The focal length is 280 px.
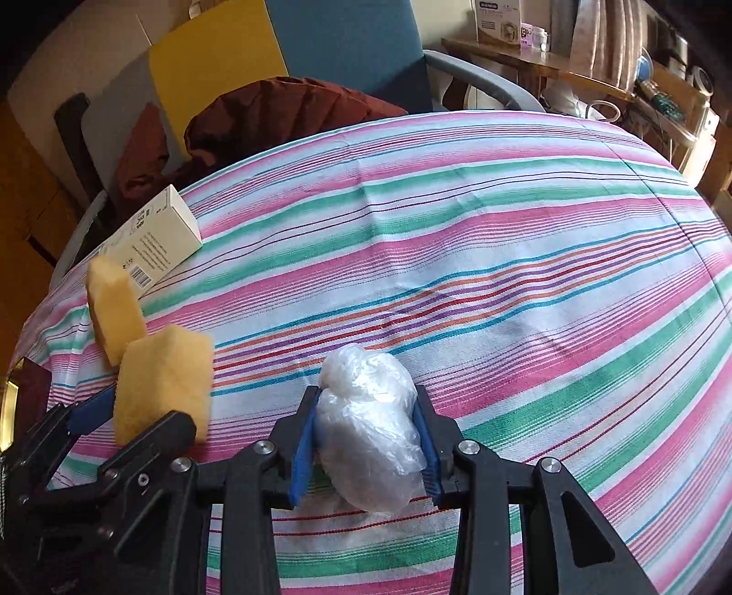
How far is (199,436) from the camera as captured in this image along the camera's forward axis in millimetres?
120

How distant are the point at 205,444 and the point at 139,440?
0.169 feet

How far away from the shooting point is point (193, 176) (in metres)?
0.436

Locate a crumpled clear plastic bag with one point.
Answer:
(371, 426)

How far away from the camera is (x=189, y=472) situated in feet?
0.198

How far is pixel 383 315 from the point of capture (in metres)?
0.146

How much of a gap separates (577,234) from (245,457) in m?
0.223

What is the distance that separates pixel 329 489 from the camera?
10.8cm

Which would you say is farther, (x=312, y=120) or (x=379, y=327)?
(x=312, y=120)

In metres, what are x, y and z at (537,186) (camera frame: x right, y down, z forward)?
(0.137, -0.105, 0.173)

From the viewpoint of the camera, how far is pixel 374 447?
82mm

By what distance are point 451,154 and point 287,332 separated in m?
0.200

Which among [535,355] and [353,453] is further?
[535,355]

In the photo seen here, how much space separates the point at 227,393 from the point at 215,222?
0.159 metres

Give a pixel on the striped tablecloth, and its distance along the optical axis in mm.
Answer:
[503, 275], 144 mm

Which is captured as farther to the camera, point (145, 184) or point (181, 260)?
point (145, 184)

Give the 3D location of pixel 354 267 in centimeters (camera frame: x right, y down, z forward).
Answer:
(-0.6, -3.0, 16.3)

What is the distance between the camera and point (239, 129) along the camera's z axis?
1.141 feet

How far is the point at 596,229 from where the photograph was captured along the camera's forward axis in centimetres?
14.7
